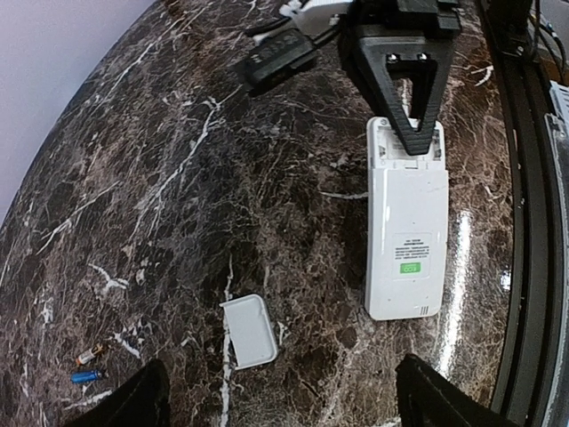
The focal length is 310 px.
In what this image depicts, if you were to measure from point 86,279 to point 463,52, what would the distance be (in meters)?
0.534

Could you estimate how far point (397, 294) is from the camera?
18.3 centimetres

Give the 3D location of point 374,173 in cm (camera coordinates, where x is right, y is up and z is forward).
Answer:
(6.1, 2.6, 18.3)

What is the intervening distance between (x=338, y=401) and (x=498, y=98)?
348 millimetres

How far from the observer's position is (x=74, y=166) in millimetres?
379

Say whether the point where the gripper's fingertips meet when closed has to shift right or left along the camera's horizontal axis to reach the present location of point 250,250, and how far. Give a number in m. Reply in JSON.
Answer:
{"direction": "left", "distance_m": 0.026}

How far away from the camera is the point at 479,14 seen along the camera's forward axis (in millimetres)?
332

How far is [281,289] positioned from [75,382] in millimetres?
243

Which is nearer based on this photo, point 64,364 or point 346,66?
point 346,66

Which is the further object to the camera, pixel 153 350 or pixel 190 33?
pixel 190 33

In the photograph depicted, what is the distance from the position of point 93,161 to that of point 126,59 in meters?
0.246

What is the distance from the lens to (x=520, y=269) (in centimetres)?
19.7

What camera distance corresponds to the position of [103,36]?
53.1 centimetres

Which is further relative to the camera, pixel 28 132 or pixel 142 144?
pixel 28 132

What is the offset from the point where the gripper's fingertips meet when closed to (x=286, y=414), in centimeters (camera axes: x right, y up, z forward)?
(0.5, -9.9, 10.6)

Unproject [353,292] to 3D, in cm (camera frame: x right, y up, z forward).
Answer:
(5.9, -6.0, 22.8)

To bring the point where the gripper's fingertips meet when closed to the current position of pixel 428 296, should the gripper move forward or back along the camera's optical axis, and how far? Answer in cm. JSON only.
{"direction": "forward", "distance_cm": 8.6}

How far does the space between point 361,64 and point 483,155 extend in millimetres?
170

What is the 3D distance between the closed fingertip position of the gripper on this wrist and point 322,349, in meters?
0.136

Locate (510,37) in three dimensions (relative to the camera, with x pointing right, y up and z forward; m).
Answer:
(0.318, 0.240, 0.279)

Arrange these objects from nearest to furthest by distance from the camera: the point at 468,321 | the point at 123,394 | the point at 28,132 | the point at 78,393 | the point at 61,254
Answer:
the point at 123,394 → the point at 468,321 → the point at 78,393 → the point at 61,254 → the point at 28,132

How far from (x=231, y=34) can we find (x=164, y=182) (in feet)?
0.896

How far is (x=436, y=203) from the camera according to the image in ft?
0.580

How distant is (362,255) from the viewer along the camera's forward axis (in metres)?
0.238

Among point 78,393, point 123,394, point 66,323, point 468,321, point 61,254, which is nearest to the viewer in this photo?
point 123,394

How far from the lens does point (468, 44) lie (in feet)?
1.012

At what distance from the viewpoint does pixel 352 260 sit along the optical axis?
23.8 cm
